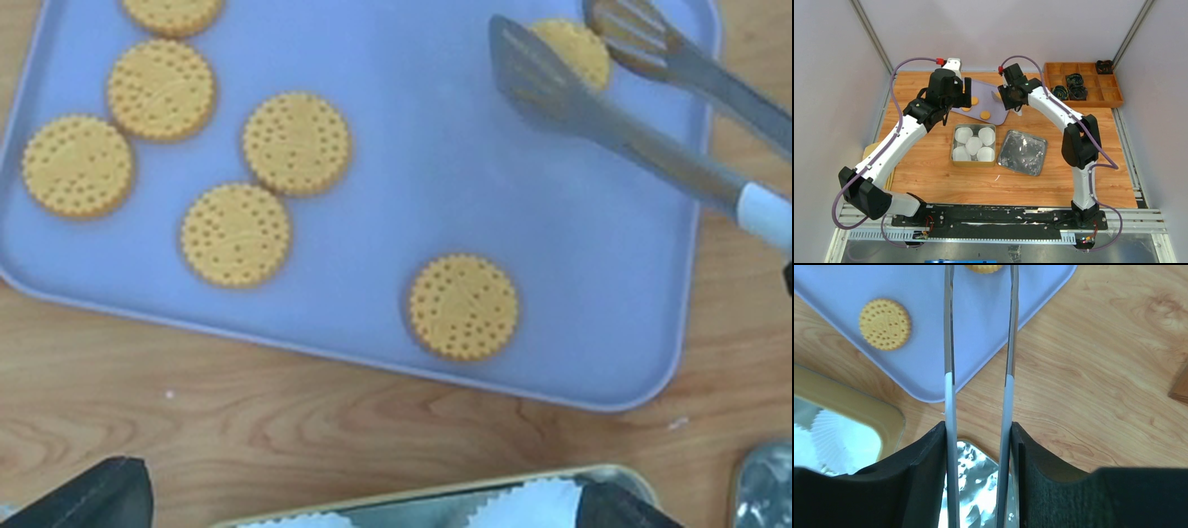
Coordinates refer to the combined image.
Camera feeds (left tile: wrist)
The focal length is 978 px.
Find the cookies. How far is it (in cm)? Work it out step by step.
Position in the image: (235, 233)
Edges: (181, 235), (292, 235)
Span in the image = 292 − 181 = 111 px
Physical span ≈ 4.8 cm
Depth = focal length × physical span ÷ span in the image = 978 × 4.8 ÷ 111 = 42.3 cm
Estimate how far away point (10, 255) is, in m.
0.424
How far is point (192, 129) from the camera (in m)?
0.436
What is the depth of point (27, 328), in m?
0.421
